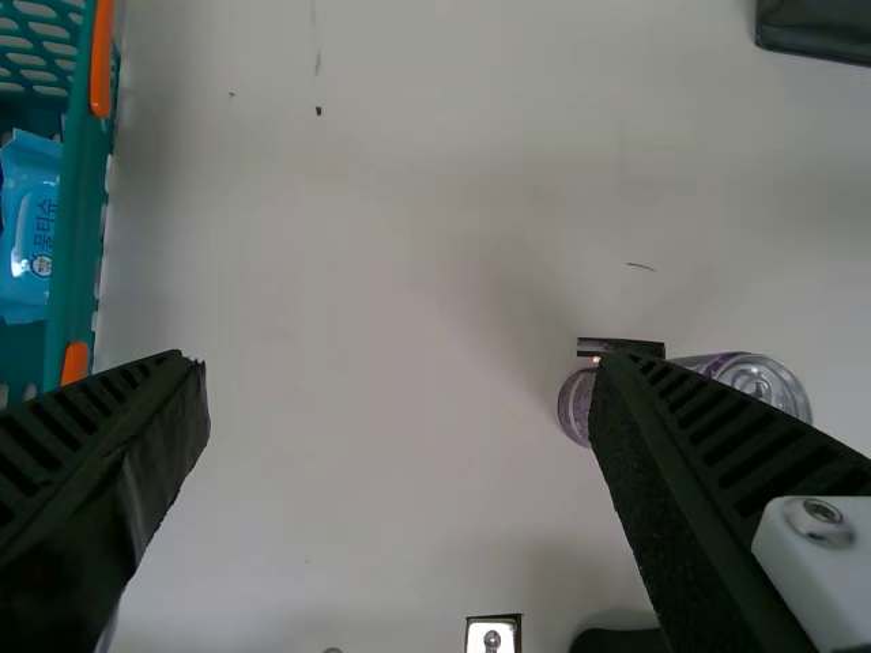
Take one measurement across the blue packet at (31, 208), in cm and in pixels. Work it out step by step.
Actual size: about 14.6 cm
Endpoints: (31, 134), (31, 321)
Size in the image = 321 - 134 = 187 px
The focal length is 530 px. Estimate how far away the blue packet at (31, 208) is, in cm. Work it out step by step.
Depth = focal length * actual size / size in the image = 530 * 14.6 / 187 = 41.4 cm
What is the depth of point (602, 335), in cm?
38.2
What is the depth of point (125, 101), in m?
0.340
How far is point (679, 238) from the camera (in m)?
0.404
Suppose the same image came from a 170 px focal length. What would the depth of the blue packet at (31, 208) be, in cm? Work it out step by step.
Depth = focal length * actual size / size in the image = 170 * 14.6 / 187 = 13.3 cm
